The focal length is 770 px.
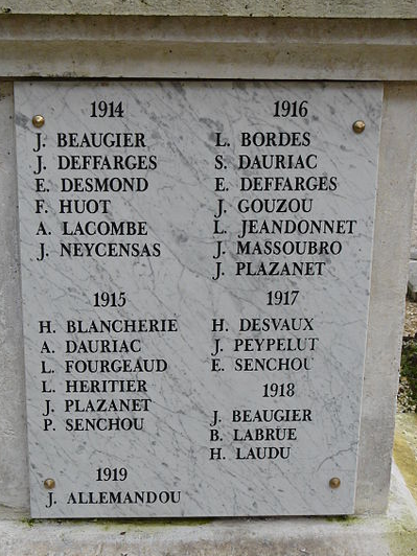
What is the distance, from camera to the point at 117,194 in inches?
107

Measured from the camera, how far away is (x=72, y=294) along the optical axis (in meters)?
2.83

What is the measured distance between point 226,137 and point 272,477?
1.34 m

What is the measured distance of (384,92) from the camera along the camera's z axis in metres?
2.73

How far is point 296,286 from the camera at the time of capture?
2875 millimetres

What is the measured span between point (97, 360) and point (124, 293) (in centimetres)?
29

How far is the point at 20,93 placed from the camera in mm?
2609

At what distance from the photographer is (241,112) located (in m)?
2.68

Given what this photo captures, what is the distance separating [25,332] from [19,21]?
1121 millimetres

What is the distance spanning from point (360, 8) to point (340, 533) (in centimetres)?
195

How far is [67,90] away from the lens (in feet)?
8.60

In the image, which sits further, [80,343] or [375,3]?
[80,343]

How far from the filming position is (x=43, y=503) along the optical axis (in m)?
3.04

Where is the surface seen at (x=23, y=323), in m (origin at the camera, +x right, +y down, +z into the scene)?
(-0.69, 0.17, 2.85)

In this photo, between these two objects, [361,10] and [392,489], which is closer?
[361,10]

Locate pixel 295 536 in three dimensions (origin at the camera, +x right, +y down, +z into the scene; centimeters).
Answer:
(33, 100, 304)

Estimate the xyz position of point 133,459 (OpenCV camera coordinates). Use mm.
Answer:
(-295, 707, 3031)

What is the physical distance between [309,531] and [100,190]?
155 centimetres

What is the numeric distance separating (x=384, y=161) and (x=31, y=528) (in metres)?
1.94

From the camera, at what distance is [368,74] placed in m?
2.63

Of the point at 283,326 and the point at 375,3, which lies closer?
the point at 375,3
